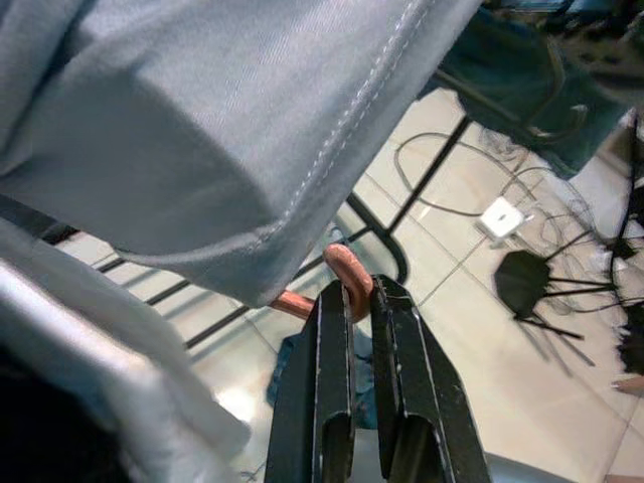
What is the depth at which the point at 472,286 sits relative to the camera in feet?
3.28

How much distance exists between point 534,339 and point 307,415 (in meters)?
1.08

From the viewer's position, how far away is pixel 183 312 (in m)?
0.85

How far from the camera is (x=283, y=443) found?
6.8cm

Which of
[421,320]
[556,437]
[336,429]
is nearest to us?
[336,429]

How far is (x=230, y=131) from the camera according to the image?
106 millimetres

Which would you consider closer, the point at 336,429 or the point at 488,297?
the point at 336,429

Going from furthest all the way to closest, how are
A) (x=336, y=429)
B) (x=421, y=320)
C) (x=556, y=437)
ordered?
(x=556, y=437) → (x=421, y=320) → (x=336, y=429)

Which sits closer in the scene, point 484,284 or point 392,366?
point 392,366

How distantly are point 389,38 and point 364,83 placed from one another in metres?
0.01

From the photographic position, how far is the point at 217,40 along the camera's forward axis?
0.10 metres

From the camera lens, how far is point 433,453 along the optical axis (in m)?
0.06

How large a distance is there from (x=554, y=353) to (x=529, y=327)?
0.09 metres

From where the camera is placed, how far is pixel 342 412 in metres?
0.06

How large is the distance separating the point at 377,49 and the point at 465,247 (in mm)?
1008

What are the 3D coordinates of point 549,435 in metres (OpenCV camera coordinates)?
(0.514, 0.433, 0.894)

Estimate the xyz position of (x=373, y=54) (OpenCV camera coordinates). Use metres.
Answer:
(0.014, -0.048, 0.104)

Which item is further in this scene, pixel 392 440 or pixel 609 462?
pixel 609 462

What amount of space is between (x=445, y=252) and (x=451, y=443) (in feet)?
3.30

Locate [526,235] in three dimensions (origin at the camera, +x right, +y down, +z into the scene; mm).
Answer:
(565, -16, 1099)

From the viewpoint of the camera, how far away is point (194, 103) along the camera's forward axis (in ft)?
0.34

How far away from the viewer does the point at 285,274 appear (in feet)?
0.38

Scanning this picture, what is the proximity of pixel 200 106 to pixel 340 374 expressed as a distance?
76 mm
